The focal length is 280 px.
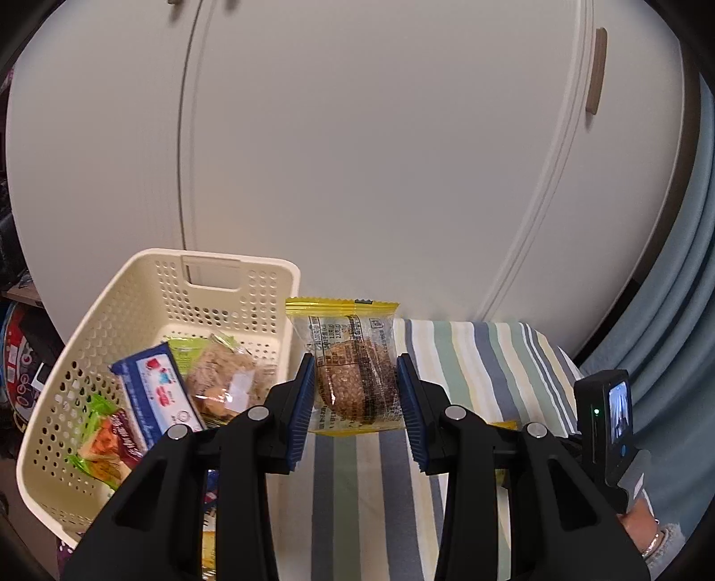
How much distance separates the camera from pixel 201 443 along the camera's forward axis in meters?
0.064

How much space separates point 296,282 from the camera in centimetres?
24.2

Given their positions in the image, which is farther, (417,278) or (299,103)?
(417,278)

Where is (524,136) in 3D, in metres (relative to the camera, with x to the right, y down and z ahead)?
(0.199, -0.184, 0.238)

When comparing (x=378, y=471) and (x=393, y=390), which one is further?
(x=378, y=471)

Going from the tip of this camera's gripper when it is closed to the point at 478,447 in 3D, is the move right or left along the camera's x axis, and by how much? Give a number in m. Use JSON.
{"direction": "right", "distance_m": 0.032}

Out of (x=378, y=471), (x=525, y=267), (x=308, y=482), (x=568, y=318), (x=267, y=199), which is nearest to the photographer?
(x=308, y=482)

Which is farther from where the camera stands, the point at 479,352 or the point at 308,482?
the point at 479,352

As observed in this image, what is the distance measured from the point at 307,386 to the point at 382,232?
24.0 cm

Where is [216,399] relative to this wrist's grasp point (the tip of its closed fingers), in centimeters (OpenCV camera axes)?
(-9.3, 3.7, 2.9)

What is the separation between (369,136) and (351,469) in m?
0.316

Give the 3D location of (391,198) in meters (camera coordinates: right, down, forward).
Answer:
(0.040, -0.102, 0.282)

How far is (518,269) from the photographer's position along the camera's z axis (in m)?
0.362

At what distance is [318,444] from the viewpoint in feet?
0.753

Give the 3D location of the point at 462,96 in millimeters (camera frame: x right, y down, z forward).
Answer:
(110, -201, 213)

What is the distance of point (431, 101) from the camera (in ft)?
0.712

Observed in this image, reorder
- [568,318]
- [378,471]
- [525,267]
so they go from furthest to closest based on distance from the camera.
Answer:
[568,318] > [525,267] > [378,471]

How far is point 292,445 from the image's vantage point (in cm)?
6.9

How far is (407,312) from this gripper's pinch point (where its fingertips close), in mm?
269

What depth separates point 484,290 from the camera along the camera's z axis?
1.248 feet

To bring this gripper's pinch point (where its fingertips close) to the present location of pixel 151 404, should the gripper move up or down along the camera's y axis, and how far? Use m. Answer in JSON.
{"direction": "down", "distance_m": 0.030}

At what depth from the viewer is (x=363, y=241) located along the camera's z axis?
31.2 centimetres

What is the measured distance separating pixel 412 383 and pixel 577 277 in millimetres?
495

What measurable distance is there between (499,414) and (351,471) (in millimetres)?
201

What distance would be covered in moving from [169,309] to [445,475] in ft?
1.176

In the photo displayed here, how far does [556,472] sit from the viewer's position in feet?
0.150

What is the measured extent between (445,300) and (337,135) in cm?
26.4
